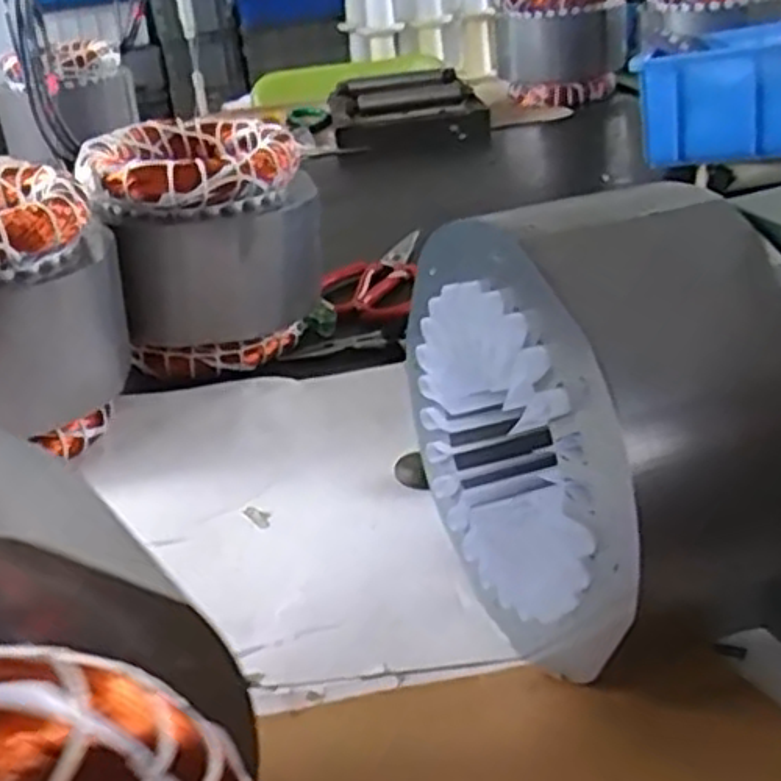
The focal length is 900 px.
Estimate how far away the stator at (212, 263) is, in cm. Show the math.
Opposite edges: (197, 117), (197, 378)
Real size ≈ 16.6 cm
Size in the image = 378 - 117 = 261 px
Distance = focal length * real size / size in the image = 900 * 16.6 / 261 = 57.2 cm
